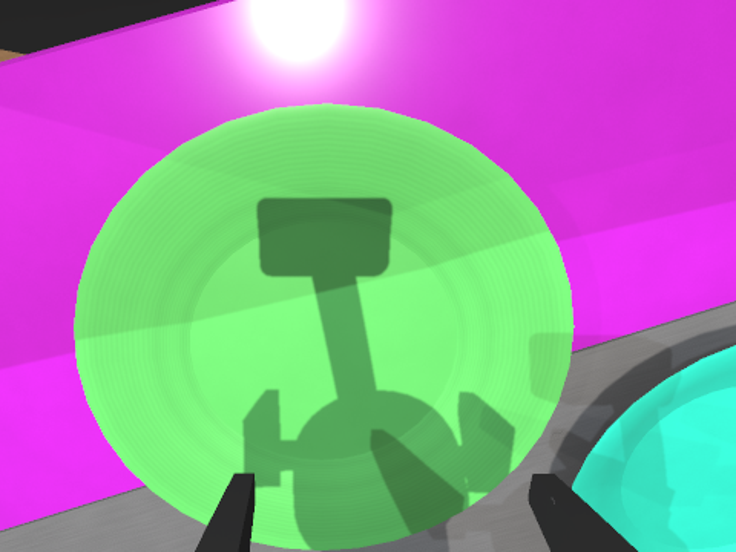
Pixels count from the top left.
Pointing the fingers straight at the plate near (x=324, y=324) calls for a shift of 0.017 meters left and 0.008 meters up.
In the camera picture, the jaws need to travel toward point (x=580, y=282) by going up.
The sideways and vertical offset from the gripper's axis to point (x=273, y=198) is 0.037 meters left and 0.065 meters up.
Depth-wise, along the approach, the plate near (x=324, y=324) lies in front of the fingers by 0.084 meters.
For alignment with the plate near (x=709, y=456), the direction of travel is right.
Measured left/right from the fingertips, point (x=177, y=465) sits 0.085 meters left.
